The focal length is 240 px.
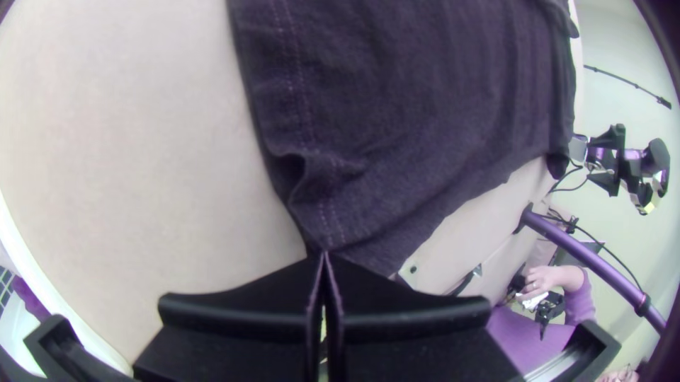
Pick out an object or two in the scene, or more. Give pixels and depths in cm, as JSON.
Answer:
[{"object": "shirt", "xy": [411, 119], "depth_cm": 15.0}]

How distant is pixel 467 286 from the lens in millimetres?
331

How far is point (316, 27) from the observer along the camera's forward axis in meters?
0.104

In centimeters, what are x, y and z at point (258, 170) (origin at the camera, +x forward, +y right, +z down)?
(12.5, -3.4, -1.3)

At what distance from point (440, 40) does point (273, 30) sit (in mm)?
118

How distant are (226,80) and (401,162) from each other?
120mm

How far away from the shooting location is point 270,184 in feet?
0.430

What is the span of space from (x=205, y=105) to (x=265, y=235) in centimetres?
8.2

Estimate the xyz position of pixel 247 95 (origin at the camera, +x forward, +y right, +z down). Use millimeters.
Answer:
(108, -36, -48)

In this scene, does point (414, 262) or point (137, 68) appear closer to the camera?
point (137, 68)

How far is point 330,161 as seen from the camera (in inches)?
5.25

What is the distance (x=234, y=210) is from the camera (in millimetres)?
129

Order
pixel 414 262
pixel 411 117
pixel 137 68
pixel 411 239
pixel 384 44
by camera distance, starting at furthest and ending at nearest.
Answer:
pixel 414 262, pixel 411 239, pixel 411 117, pixel 384 44, pixel 137 68

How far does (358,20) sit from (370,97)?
1.86 inches

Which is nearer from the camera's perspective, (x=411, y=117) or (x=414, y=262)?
(x=411, y=117)

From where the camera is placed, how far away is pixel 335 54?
11.4 centimetres

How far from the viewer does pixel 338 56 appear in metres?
0.115

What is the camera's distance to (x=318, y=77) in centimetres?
11.5
